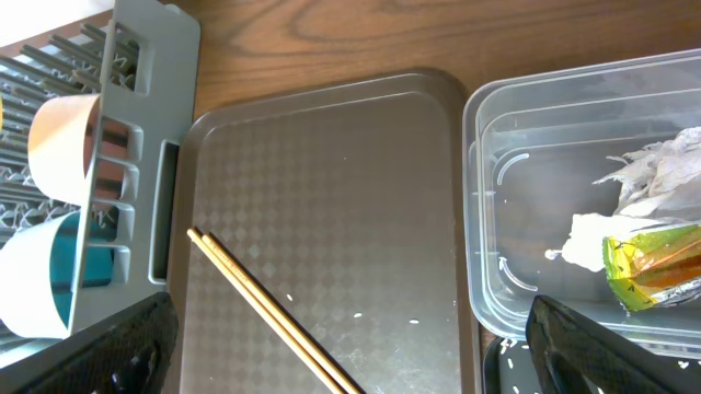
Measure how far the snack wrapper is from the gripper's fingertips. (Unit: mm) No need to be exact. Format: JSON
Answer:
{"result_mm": 215}
